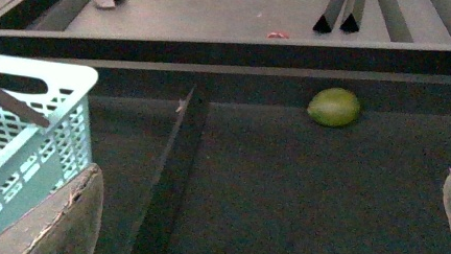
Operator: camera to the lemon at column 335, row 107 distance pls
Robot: Somewhere near 29.1 in.
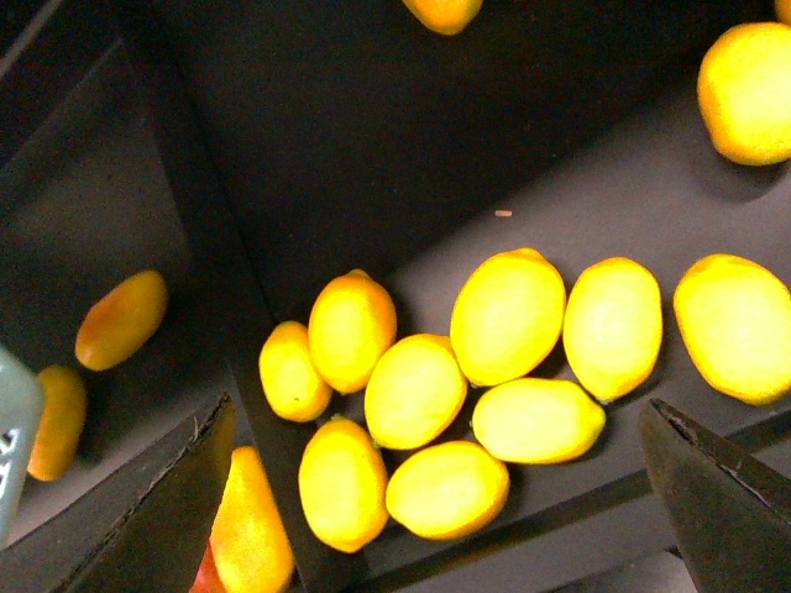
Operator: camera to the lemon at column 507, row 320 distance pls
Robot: Somewhere near 10.7 in.
